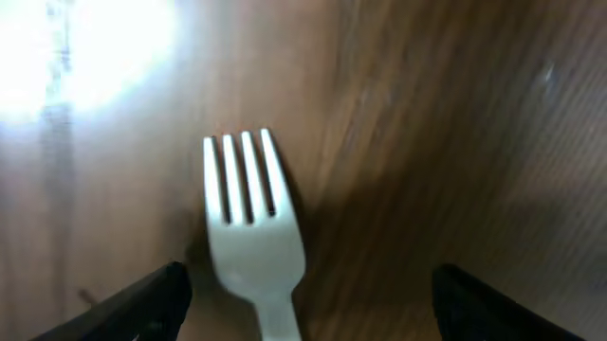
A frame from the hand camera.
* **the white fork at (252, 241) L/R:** left
